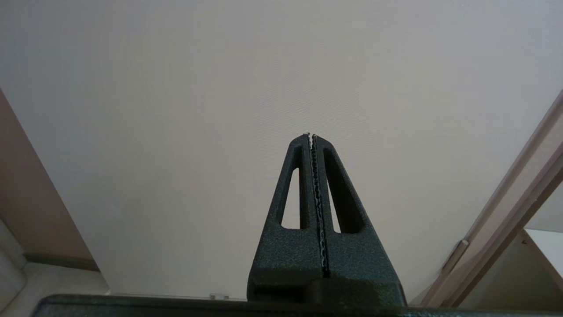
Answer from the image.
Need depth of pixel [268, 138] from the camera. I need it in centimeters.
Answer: 49.9 cm.
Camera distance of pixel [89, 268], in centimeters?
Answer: The depth is 93.0 cm.
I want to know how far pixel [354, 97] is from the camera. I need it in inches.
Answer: It's roughly 17.6 in from the lens.
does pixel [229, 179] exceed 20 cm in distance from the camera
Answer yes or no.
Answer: Yes
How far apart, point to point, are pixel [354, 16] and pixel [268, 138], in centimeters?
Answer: I'd say 22.8 cm.
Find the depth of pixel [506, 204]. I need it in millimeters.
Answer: Looks like 537 mm.
